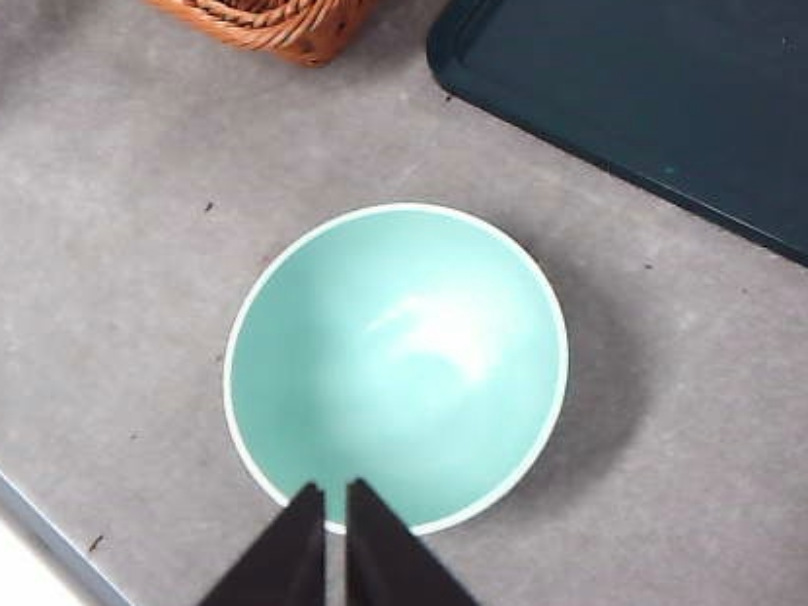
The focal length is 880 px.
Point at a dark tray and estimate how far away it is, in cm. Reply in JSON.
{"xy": [701, 10], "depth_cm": 36.8}
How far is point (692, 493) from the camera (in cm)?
30.4
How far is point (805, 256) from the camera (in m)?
0.316
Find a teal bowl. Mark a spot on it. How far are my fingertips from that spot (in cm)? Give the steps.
Where the fingertips would meet: at (337, 510), depth ~ 12.3 cm
Teal bowl: at (396, 359), depth ~ 35.3 cm
Forward = object depth - fingertip depth = 35.3 - 12.3 = 23.0 cm
Right of the fingertips ~ 2.5 cm
Down from the fingertips ~ -0.5 cm
Straight-line distance = sqrt(forward**2 + right**2 + down**2) = sqrt(23.0**2 + 2.5**2 + (-0.5)**2) = 23.1 cm
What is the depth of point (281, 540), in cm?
10.2
